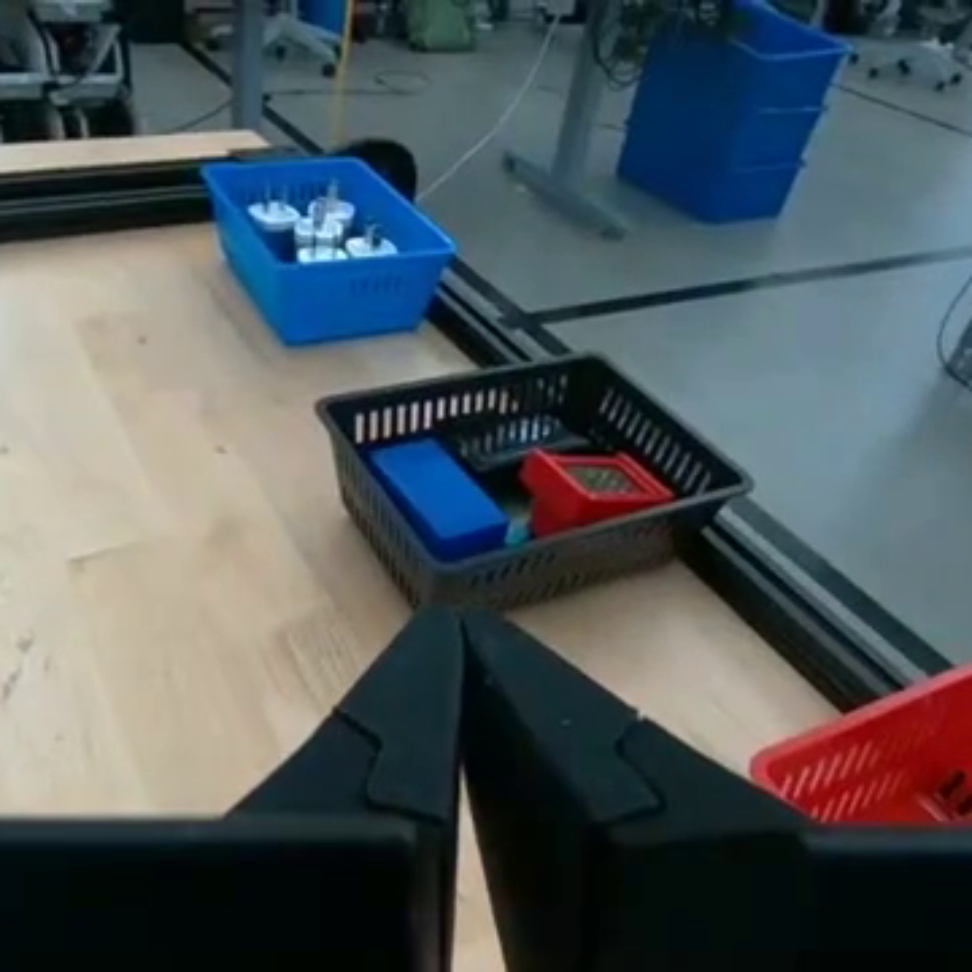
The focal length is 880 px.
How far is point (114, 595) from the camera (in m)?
0.354
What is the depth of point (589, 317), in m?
2.462
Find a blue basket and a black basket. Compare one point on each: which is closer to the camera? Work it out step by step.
Blue basket: at (325, 301), depth ≈ 49.6 cm
Black basket: at (571, 390), depth ≈ 43.4 cm
Compare the depths: 43.4 < 49.6
Closer: black basket
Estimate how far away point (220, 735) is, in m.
0.309
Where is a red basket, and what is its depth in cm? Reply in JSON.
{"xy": [908, 765], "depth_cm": 29.0}
